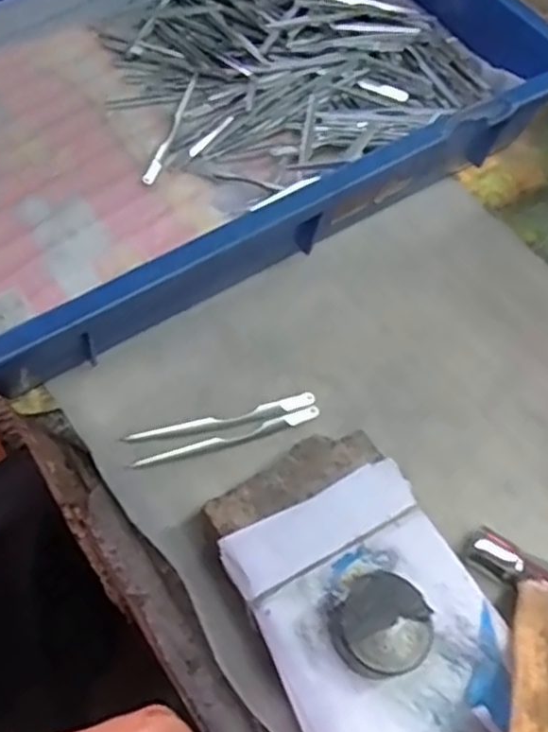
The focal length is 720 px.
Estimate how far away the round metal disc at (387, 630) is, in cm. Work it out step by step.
Endpoints: (381, 569), (380, 678)
Real size ~ 4.5 cm
Size in pixels = sqrt((381 - 380)**2 + (678 - 569)**2) = 109 px
Distance = focal length * real size / size in pixels = 720 * 4.5 / 109 = 29.7 cm
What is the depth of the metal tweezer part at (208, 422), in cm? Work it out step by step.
Endpoints: (126, 442), (315, 397)
Real size ~ 10.5 cm
Size in pixels = sqrt((315 - 126)**2 + (442 - 397)**2) = 194 px
Distance = focal length * real size / size in pixels = 720 * 10.5 / 194 = 39.0 cm
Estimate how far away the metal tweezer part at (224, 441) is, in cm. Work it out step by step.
Endpoints: (133, 469), (319, 411)
Real size ~ 10.4 cm
Size in pixels = sqrt((319 - 133)**2 + (469 - 411)**2) = 195 px
Distance = focal length * real size / size in pixels = 720 * 10.4 / 195 = 38.4 cm
